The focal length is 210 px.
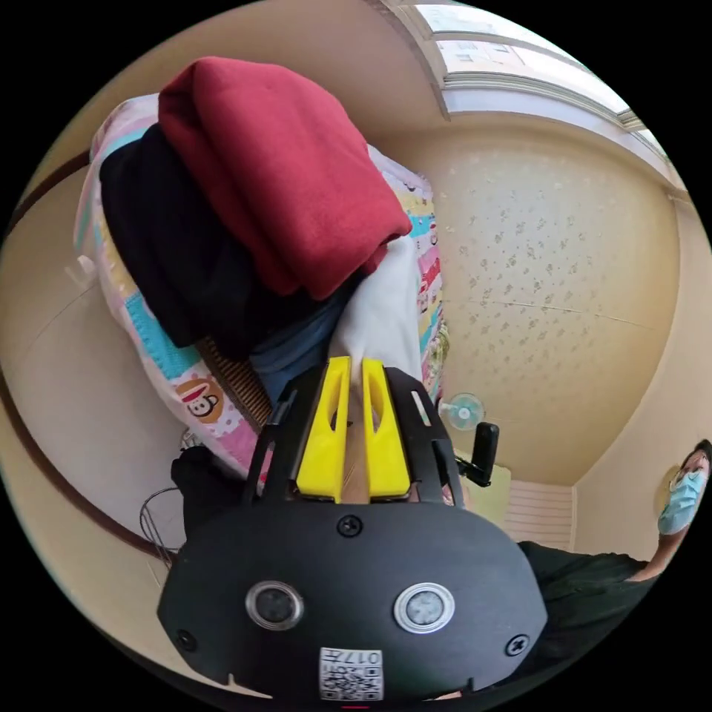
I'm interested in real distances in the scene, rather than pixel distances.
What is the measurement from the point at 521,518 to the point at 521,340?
2.963m

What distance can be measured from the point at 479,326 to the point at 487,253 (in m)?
0.717

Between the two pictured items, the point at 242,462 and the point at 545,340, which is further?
the point at 545,340

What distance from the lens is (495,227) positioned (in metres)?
1.278

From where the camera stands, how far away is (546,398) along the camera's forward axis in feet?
5.992

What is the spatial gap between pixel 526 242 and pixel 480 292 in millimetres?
629

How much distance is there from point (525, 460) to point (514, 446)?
16.68 inches

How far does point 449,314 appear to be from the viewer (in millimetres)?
1949

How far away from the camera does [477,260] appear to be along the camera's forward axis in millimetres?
1521

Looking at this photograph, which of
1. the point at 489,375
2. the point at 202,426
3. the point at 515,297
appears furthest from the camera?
the point at 489,375

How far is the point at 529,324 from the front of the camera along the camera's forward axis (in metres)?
1.570

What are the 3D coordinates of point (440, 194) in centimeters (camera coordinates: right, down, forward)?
(66.4, -140.5, 132.6)

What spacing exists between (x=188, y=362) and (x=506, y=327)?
223.8cm

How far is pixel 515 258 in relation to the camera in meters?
1.331

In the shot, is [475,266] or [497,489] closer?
[475,266]

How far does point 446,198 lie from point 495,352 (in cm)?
154.9

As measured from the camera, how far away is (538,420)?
202.1cm

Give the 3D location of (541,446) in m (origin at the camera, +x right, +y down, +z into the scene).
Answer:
(2.565, 1.189, 2.166)

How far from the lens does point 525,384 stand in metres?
1.902

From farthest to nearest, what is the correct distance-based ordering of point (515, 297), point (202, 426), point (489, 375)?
point (489, 375), point (515, 297), point (202, 426)

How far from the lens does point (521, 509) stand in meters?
2.315

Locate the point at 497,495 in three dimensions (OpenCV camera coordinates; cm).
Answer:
(208.0, 202.3, 240.1)

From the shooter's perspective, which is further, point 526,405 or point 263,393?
point 526,405
